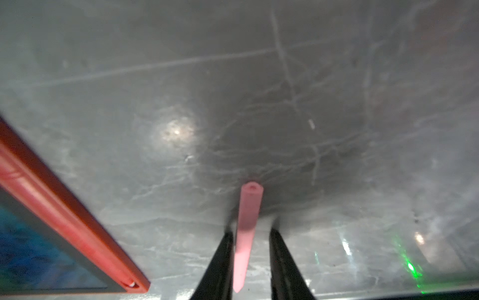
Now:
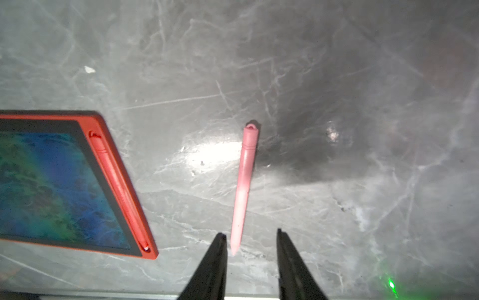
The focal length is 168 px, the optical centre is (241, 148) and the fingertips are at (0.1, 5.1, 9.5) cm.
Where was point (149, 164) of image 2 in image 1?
[121, 186]
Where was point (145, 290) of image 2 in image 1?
out of view
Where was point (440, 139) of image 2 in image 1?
out of view
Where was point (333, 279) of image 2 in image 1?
[369, 281]
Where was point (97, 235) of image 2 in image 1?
[50, 279]
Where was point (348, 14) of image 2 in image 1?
out of view
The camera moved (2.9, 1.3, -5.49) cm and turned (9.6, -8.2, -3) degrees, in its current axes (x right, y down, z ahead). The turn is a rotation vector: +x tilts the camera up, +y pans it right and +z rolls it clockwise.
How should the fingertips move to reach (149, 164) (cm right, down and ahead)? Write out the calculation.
In image 1: (121, 186)
Lens distortion: small
Without the rotation = (121, 186) rotated by (-9.6, 8.2, 3) degrees = (147, 207)
Parallax in y = 207 − 164 = 43 px
Pixels from centre = 207 − 148 = 59 px
Depth = (focal length × move down − pixels from centre × move ahead) / parallax = (168 × 1.3 − 59 × (-5.49)) / 43 = (218.4 − (-323.91)) / 43 = 542.31 / 43 = 12.6 cm
Right of the camera = (x − centre x) × depth / focal length = (149 − 241) × 12.6 / 168 = -6.9 cm
Down from the camera = (y − centre y) × depth / focal length = (164 − 148) × 12.6 / 168 = 1.2 cm
From the fingertips = (right, down, depth) − fingertips = (-6.9, 1.2, 12.6) − (0.1, 5.1, 9.5) = (-7.0, -3.9, 3.1) cm
Is that point where the fingertips would close? no
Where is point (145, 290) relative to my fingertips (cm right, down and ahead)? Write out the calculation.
In image 1: out of view, so can't triangulate
Depth by eye ≈ 21.7 cm
Right of the camera ≈ -12.5 cm
Down from the camera ≈ 17.2 cm
From the fingertips = (right, down, depth) − fingertips = (-12.5, 17.2, 21.7) − (0.1, 5.1, 9.5) = (-12.6, 12.1, 12.2) cm
Is that point where the fingertips would close? no
